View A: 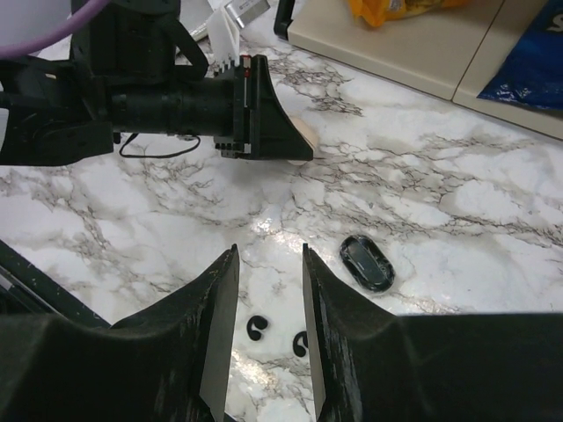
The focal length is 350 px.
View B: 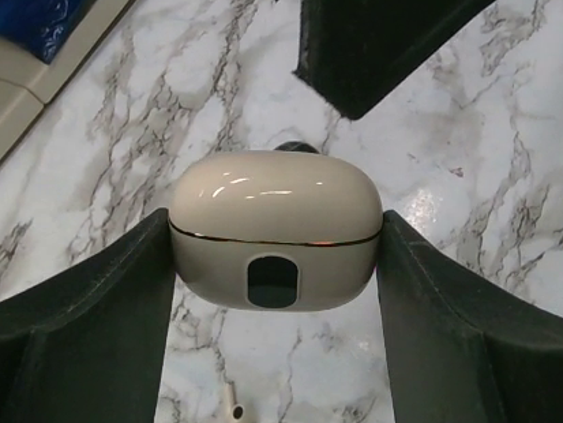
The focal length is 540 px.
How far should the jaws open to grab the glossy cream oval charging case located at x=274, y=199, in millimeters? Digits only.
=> 51
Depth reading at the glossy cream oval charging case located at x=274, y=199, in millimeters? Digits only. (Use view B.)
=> 123
